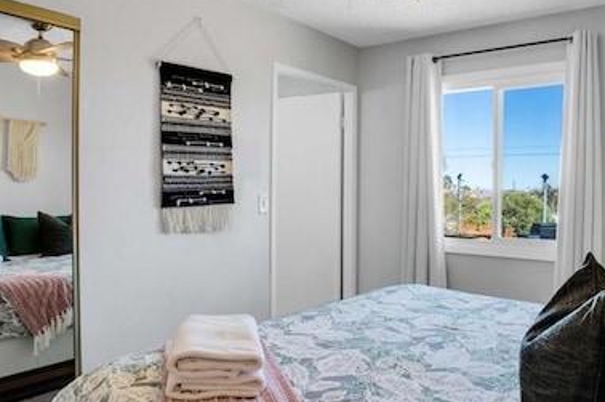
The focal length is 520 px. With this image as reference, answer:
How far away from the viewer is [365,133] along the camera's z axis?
4413 mm

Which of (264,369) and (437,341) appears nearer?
(264,369)

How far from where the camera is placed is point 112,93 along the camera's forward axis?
2905mm

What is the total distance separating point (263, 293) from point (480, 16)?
2468 millimetres

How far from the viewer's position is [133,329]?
2984 mm

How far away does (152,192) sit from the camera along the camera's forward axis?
307 centimetres

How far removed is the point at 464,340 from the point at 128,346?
6.16 feet

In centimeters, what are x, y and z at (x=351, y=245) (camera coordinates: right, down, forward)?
(43, 39, 443)

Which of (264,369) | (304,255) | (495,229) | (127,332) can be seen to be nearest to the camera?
(264,369)

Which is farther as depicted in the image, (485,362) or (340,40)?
(340,40)

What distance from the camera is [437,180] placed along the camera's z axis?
3.85m

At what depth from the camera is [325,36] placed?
4.12 metres

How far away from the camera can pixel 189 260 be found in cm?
326

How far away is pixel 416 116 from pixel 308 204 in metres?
1.20

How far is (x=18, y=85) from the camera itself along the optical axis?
104 inches

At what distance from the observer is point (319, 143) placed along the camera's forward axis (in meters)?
4.47

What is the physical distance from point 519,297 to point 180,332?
8.90 feet

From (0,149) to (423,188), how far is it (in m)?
2.63

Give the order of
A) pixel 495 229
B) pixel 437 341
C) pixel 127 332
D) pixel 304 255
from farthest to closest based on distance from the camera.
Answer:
1. pixel 304 255
2. pixel 495 229
3. pixel 127 332
4. pixel 437 341

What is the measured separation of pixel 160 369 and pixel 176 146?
5.59ft

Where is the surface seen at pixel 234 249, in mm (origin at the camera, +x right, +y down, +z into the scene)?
(-427, 316, 3491)

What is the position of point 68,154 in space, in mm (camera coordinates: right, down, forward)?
(-1126, -227, 2743)

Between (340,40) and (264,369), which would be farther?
(340,40)
